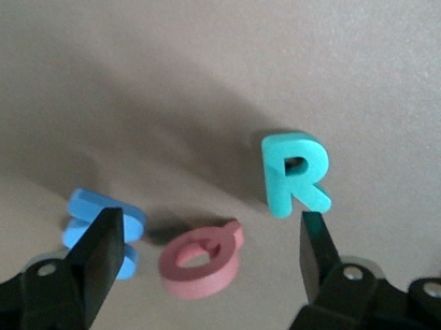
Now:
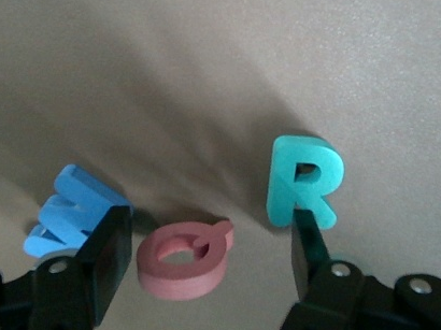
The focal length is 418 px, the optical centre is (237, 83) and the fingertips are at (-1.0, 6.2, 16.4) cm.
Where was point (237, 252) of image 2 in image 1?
[248, 247]
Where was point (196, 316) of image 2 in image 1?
[218, 309]
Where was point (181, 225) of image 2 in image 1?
[195, 231]
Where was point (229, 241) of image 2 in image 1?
[239, 238]
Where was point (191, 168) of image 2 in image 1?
[191, 174]
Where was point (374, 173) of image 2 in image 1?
[359, 154]
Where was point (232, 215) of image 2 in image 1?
[239, 215]
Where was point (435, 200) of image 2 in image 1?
[420, 169]
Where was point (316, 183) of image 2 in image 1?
[306, 173]
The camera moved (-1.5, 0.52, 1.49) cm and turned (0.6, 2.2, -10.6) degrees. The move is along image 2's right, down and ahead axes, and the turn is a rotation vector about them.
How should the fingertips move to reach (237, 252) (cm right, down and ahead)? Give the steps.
In image 1: (248, 247)
Lens distortion: small
With the camera's turn undone = (248, 247) rotated by (-0.6, -2.2, 10.6) degrees = (201, 250)
Shift in x = 201 − 237 = -36 px
Pixels from centre = 201 − 237 = -36 px
Depth = (focal length × move right − pixels from centre × move ahead) ÷ shift = (418 × (-1.5) − (-36) × 1.49) ÷ (-36) = (-627 − (-53.64)) ÷ (-36) = -573.36 ÷ (-36) = 15.9 cm
Right of the camera = (x − centre x) × depth ÷ focal length = (237 − 237) × 15.9 ÷ 418 = 0.0 cm
Down from the camera = (y − centre y) × depth ÷ focal length = (252 − 83) × 15.9 ÷ 418 = 6.4 cm
From the fingertips = (right, down, depth) − fingertips = (0.0, 6.4, 15.9) − (-1.0, 6.2, 16.4) = (1.0, 0.2, -0.5) cm
Is that point where the fingertips would close? yes
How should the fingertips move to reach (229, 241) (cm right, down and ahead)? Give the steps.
In image 1: (239, 238)
Lens distortion: small
With the camera's turn undone = (239, 238) rotated by (-0.6, -2.2, 10.6) degrees = (194, 239)
Shift in x = 194 − 229 = -35 px
Pixels from centre = 194 − 237 = -43 px
Depth = (focal length × move right − pixels from centre × move ahead) ÷ shift = (418 × (-1.5) − (-43) × 1.49) ÷ (-35) = (-627 − (-64.07)) ÷ (-35) = -562.93 ÷ (-35) = 16.1 cm
Right of the camera = (x − centre x) × depth ÷ focal length = (229 − 237) × 16.1 ÷ 418 = -0.3 cm
Down from the camera = (y − centre y) × depth ÷ focal length = (241 − 83) × 16.1 ÷ 418 = 6.1 cm
From the fingertips = (right, down, depth) − fingertips = (-0.3, 6.1, 16.1) − (-1.0, 6.2, 16.4) = (0.7, -0.1, -0.3) cm
Is that point where the fingertips would close? yes
